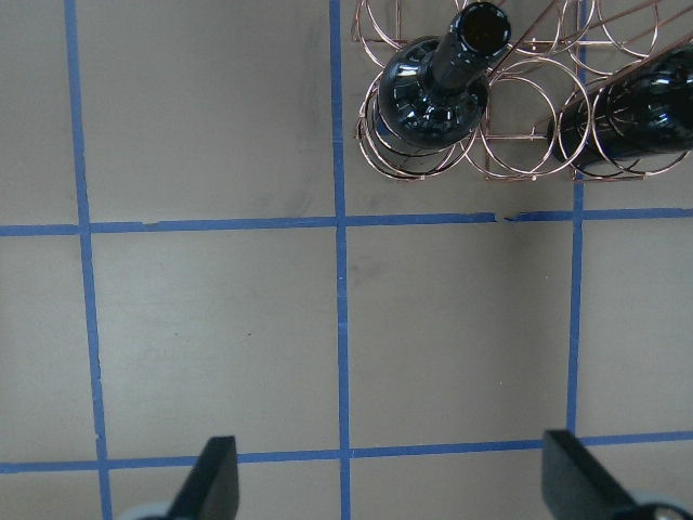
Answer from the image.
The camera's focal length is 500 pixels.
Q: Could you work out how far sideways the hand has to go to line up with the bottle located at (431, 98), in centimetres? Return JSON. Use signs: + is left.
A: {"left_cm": -4}
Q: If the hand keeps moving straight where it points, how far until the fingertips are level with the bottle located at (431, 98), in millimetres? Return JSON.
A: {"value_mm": 150}
